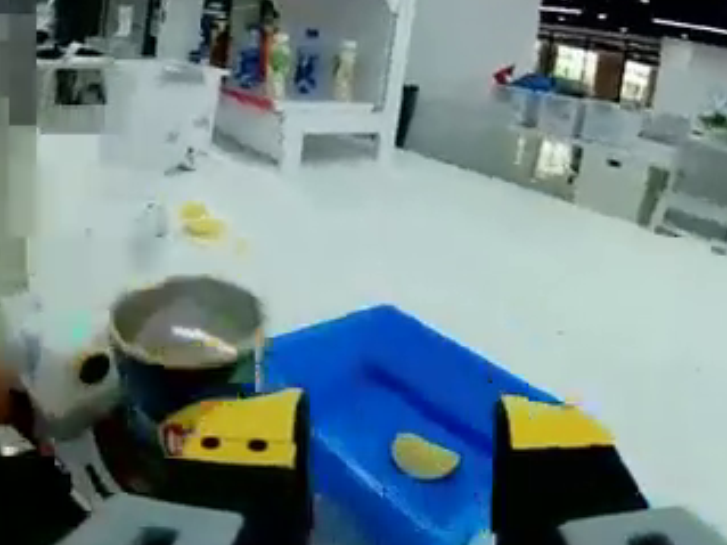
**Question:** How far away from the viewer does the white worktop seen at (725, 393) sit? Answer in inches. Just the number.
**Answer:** 17.5

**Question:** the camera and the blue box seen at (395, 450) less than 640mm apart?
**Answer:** Yes.

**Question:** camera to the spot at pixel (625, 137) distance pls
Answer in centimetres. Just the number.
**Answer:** 230.1

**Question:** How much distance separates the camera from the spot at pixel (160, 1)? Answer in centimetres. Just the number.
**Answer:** 530.9

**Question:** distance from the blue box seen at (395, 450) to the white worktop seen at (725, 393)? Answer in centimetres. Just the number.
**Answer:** 40.3

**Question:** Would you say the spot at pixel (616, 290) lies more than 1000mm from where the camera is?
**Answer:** No.

